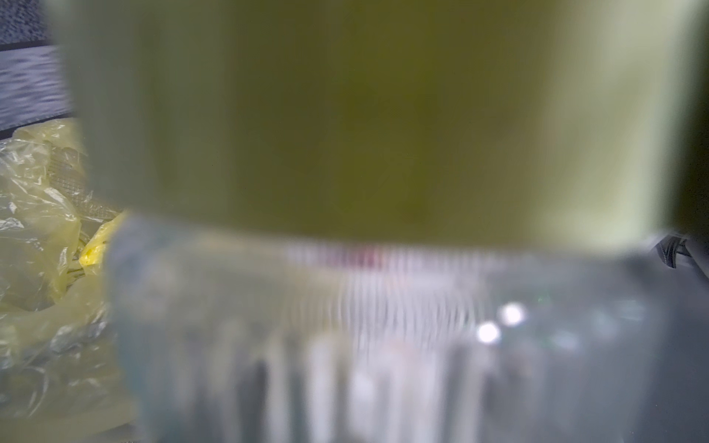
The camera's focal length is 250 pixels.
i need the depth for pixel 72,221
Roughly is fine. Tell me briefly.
Roughly 19cm from the viewpoint.
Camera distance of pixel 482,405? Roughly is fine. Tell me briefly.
Roughly 10cm from the viewpoint.
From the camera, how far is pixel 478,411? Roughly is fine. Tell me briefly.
Somewhere near 7cm.
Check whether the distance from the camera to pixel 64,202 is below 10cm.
Nope.
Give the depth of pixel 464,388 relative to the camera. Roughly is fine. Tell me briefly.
Close to 10cm.
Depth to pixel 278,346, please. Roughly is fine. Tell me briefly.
Somewhere near 9cm.
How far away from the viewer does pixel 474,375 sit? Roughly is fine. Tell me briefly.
Estimated at 10cm.
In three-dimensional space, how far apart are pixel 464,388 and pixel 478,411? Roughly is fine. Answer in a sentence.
It comes to 4cm.
